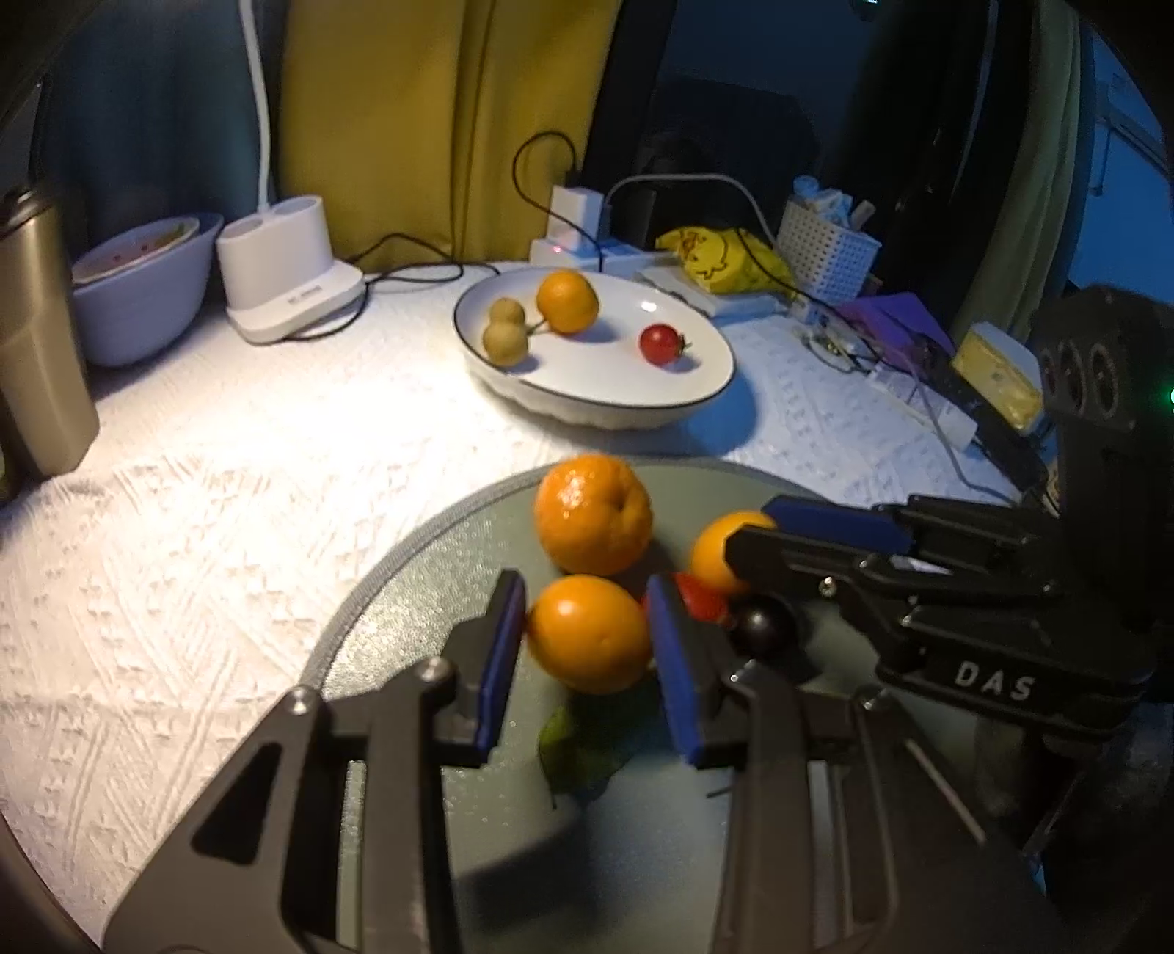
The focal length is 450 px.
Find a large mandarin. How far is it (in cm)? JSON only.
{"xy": [593, 512], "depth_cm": 14.7}
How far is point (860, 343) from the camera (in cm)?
37.4
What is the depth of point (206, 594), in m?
0.12
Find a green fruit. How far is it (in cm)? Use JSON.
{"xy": [569, 742], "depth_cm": 12.1}
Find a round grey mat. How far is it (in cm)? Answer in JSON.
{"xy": [411, 588], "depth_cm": 15.1}
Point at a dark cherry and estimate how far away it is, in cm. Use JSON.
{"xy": [763, 628], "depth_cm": 14.2}
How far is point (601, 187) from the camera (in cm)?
42.0
